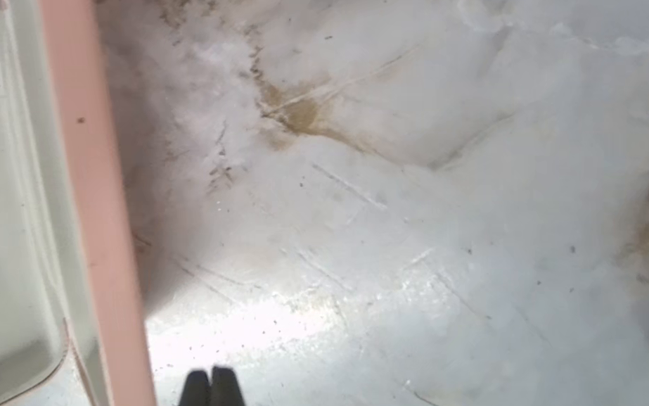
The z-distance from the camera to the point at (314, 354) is 8 inches.
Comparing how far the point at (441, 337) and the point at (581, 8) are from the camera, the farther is the point at (441, 337).
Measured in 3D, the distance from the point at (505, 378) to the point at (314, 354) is 3 inches.
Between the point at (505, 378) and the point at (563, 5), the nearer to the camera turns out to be the point at (563, 5).
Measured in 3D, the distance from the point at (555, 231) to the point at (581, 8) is 3 inches.
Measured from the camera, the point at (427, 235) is 8 inches away.
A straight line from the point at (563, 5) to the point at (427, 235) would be 3 inches long.
